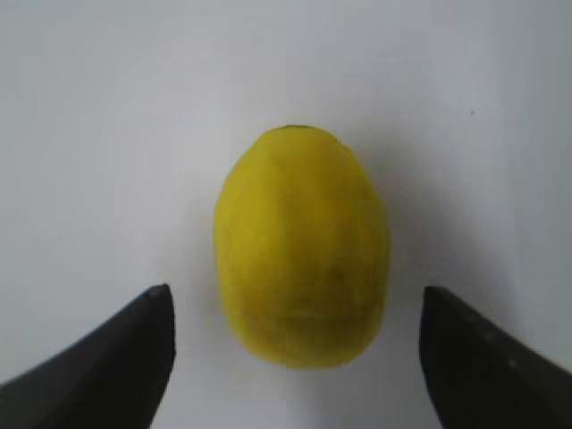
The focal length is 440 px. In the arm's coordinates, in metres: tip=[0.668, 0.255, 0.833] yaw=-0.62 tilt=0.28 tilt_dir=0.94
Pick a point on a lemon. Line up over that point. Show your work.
Lemon: pixel (302, 246)
Spot straight below the gripper: (295, 293)
Gap right in the image ≈ 0.000 m
Gap up in the image ≈ 0.024 m
Image right, in the arm's axes = (cos(yaw), sin(yaw)) = (cos(-0.62), sin(-0.62)) = (0.814, -0.581)
Image up, in the arm's axes = (-sin(yaw), cos(yaw)) = (0.581, 0.814)
Move = gap right × image right + gap up × image up = 0.000 × (0.814, -0.581) + 0.024 × (0.581, 0.814) = (0.014, 0.020) m
Target = tip + move = (0.668, 0.255) + (0.014, 0.020) = (0.682, 0.275) m
Distance to move = √(0.014² + 0.020²) = 0.024 m
Already lined up (within 0.02 m)? 0.024 ≥ 0.02, so no
